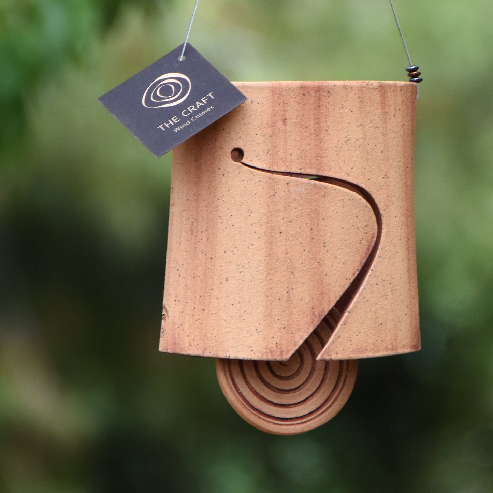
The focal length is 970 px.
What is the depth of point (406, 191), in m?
0.472
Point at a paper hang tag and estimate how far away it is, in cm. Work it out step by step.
Location: (172, 99)
Endpoints: (115, 116), (230, 83)
Span in the image = √((230 − 115)² + (116 − 83)²) = 120 px
Actual span ≈ 5.5 cm
Depth = focal length × actual span / span in the image = 970 × 5.5 / 120 = 44.5 cm
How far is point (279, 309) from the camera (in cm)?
44.8
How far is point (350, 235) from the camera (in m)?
0.454
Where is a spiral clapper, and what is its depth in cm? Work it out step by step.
Location: (290, 386)
Endpoints: (228, 400), (357, 368)
Span in the image = √((357 − 228)² + (400 − 368)²) = 133 px
Actual span ≈ 6.7 cm
Depth = focal length × actual span / span in the image = 970 × 6.7 / 133 = 48.9 cm
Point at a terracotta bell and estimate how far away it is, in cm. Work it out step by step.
Location: (294, 246)
Endpoints: (260, 428), (327, 83)
Span in the image = √((327 − 260)² + (428 − 83)²) = 351 px
Actual span ≈ 16.5 cm
Depth = focal length × actual span / span in the image = 970 × 16.5 / 351 = 45.6 cm
